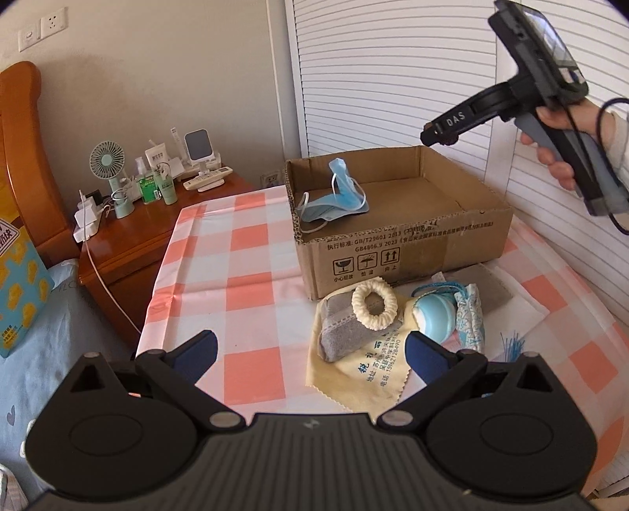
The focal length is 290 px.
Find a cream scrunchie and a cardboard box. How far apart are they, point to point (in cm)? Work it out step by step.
Cream scrunchie: pixel (376, 286), depth: about 26.4 cm
Cardboard box: pixel (466, 215), depth: about 27.0 cm
Gap in the image plane: about 12.3 cm
Depth gap = 27.0 - 26.4 = 0.6 cm
Straight-line distance = sqrt(gap in the image plane^2 + depth gap^2) = sqrt(12.3^2 + 0.6^2) = 12.3 cm
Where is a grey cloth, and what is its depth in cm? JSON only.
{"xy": [344, 334], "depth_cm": 25.4}
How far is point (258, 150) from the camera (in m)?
1.040
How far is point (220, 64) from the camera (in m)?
0.780
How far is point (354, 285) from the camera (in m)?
0.298
